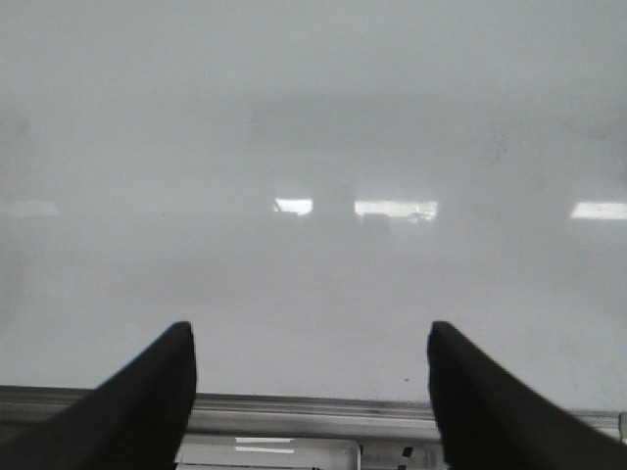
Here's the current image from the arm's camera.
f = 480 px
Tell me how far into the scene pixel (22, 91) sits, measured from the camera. About 0.232 meters
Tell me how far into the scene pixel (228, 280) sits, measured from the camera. About 0.240 meters
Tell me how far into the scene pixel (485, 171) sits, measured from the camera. About 0.229 meters
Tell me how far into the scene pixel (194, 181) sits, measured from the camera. About 0.235 meters
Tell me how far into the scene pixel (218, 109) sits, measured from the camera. About 0.230 meters
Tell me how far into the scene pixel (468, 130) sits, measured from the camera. About 0.227 meters
